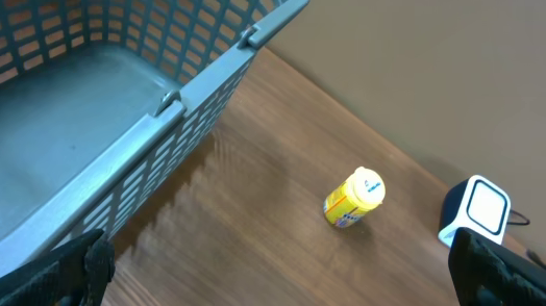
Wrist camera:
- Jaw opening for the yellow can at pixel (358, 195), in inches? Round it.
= 2
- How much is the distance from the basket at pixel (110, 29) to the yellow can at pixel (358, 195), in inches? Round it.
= 17
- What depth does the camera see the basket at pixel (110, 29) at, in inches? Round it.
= 20
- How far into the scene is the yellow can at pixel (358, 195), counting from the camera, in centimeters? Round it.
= 47
